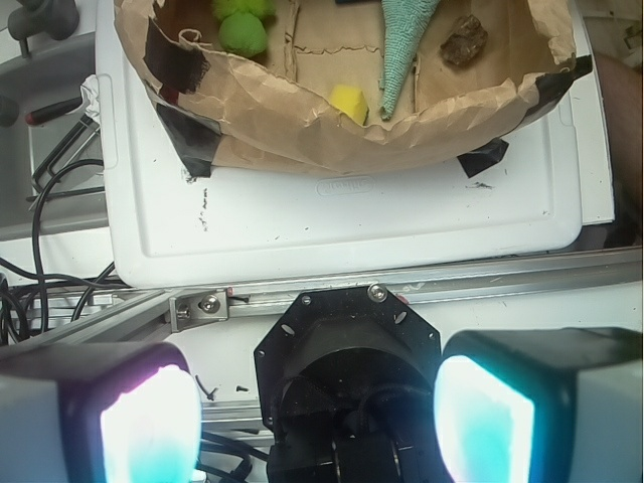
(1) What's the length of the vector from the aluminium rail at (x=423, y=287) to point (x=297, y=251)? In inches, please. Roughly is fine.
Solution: ~5 in
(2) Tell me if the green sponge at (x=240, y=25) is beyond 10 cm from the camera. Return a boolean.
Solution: True
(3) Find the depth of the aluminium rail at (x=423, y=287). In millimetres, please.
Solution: ~312 mm
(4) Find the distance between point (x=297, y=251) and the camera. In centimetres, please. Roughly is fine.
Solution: ~32 cm
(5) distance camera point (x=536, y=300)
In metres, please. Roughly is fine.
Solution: ~0.31 m
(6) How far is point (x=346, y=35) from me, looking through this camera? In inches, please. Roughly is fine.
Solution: ~11 in
